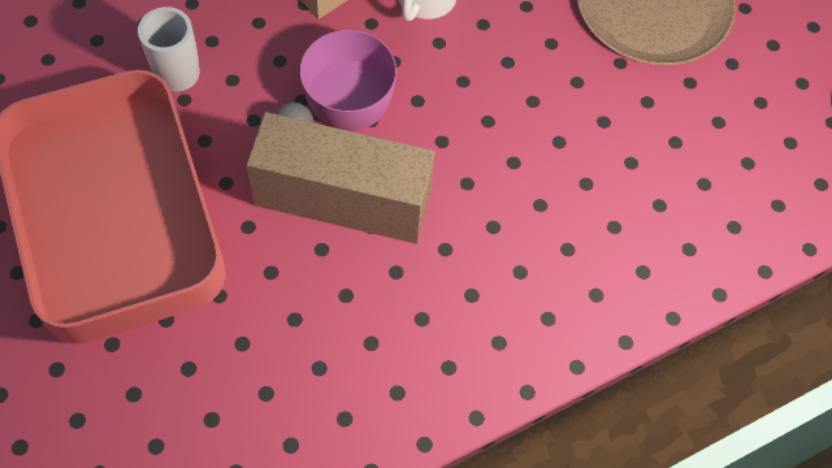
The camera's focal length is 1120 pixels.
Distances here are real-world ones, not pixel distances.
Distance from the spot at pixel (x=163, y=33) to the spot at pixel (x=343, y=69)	195 millimeters
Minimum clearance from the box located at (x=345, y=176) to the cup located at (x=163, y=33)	120 millimeters
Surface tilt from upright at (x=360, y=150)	90°
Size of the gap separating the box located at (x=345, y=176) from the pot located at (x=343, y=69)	41 millimeters
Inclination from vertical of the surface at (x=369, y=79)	90°
